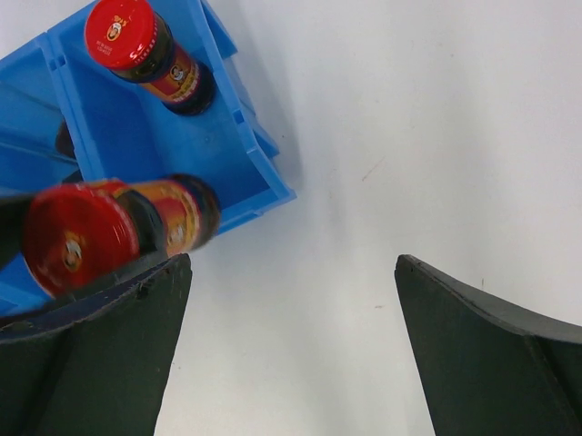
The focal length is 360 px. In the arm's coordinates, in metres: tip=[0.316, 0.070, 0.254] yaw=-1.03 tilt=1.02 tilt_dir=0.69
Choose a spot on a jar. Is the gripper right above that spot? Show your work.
Jar: at (128, 38)
Spot straight below the gripper: (347, 259)
Error right in the image ≈ -0.157 m
Error up in the image ≈ 0.181 m
Image right, in the arm's axes = (cos(yaw), sin(yaw)) = (cos(-1.03), sin(-1.03)) = (0.515, -0.857)
Image up, in the arm's axes = (-sin(yaw), cos(yaw)) = (0.857, 0.515)
Move = error right × image right + error up × image up = -0.157 × (0.515, -0.857) + 0.181 × (0.857, 0.515) = (0.074, 0.228) m
New position = tip + move = (0.316, 0.070) + (0.074, 0.228) = (0.390, 0.298) m
Distance to move = √(0.074² + 0.228²) = 0.240 m
Lined up (within 0.02 m)? 0.240 ≥ 0.02, so no
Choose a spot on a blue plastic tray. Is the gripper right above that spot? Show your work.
Blue plastic tray: at (128, 138)
Spot straight below the gripper: (347, 259)
Error right in the image ≈ -0.222 m
Error up in the image ≈ 0.131 m
Image right, in the arm's axes = (cos(yaw), sin(yaw)) = (cos(-1.03), sin(-1.03)) = (0.515, -0.857)
Image up, in the arm's axes = (-sin(yaw), cos(yaw)) = (0.857, 0.515)
Move = error right × image right + error up × image up = -0.222 × (0.515, -0.857) + 0.131 × (0.857, 0.515) = (-0.002, 0.258) m
New position = tip + move = (0.316, 0.070) + (-0.002, 0.258) = (0.314, 0.328) m
Distance to move = √((-0.002)² + 0.258²) = 0.258 m
Lined up (within 0.02 m)? 0.258 ≥ 0.02, so no
